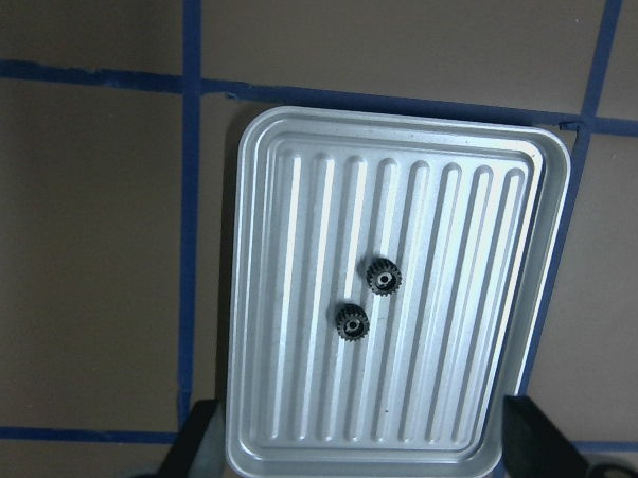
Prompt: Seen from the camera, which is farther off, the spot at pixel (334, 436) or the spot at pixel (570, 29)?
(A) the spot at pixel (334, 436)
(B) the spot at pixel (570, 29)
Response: A

